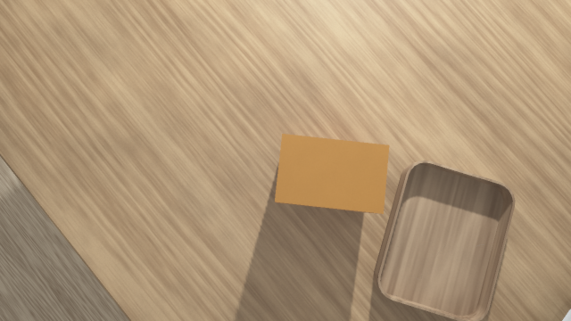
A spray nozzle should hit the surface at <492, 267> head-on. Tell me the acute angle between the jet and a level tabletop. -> Around 2 deg
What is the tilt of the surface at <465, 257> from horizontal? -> Around 0 deg
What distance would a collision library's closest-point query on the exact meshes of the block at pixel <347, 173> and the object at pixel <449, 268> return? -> Around 0.018 metres
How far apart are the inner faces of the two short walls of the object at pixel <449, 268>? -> Around 0.097 metres
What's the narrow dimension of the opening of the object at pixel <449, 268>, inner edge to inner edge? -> Around 0.076 metres
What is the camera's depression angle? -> Around 84 deg
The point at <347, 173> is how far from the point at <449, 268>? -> Around 0.122 metres
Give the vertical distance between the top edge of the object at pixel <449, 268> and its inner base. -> Around 0.014 metres
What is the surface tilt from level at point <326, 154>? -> Around 0 deg
